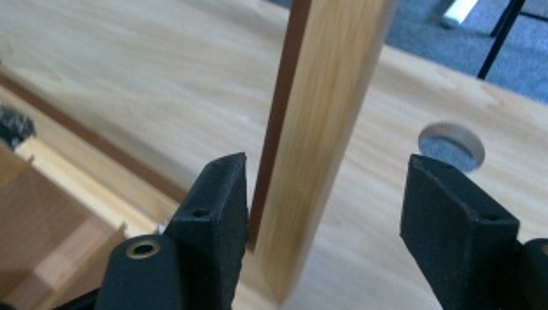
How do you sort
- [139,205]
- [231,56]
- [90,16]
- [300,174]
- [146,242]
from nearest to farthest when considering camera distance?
1. [146,242]
2. [300,174]
3. [139,205]
4. [231,56]
5. [90,16]

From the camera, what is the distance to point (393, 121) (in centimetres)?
30.1

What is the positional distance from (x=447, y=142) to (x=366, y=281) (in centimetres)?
13.6

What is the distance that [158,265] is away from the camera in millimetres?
63

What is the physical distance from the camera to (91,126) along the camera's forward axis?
7.55 inches

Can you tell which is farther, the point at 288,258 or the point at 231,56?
the point at 231,56

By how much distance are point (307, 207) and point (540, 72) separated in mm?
1368

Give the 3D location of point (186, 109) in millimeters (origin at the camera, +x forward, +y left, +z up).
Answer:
(318, 72, 37)

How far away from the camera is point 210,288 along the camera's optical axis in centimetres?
7.3

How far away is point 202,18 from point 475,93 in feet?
0.88

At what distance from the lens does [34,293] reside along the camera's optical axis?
0.740 feet

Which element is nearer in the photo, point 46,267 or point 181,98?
point 46,267

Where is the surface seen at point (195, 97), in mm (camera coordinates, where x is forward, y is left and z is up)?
(326, 66, 48)

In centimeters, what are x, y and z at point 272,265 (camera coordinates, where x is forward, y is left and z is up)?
(14.4, 0.1, -4.2)

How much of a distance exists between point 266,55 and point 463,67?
1070 millimetres

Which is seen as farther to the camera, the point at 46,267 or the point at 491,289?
the point at 46,267

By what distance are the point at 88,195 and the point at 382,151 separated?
199 mm

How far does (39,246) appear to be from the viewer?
22.9cm

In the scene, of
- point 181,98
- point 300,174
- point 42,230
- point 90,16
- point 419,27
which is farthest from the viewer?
point 419,27

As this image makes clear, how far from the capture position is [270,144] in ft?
0.42

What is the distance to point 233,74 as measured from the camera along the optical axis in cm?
34.2

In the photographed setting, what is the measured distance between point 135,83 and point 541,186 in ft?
1.09

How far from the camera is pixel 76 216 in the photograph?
243 millimetres
